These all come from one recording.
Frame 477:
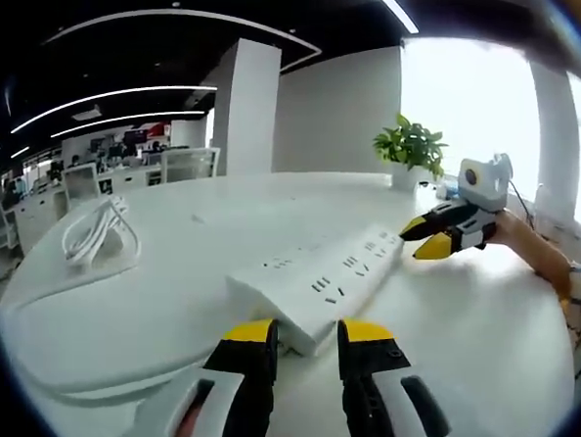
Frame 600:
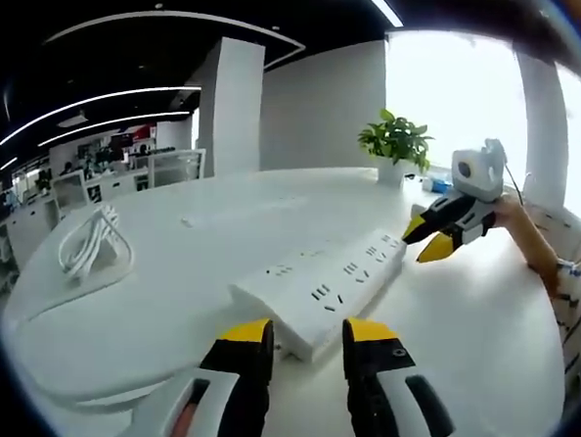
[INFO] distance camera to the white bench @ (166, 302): 0.16 m
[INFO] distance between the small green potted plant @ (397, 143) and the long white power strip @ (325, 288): 0.86 m
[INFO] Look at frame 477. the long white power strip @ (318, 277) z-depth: 0.15 m
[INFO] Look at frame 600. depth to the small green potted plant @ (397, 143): 0.78 m
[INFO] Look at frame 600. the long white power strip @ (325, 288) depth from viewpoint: 0.15 m
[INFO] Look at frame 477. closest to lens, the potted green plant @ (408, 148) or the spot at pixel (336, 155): the potted green plant @ (408, 148)
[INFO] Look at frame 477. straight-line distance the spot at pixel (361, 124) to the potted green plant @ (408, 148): 2.00 m
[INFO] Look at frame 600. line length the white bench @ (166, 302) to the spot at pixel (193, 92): 5.97 m
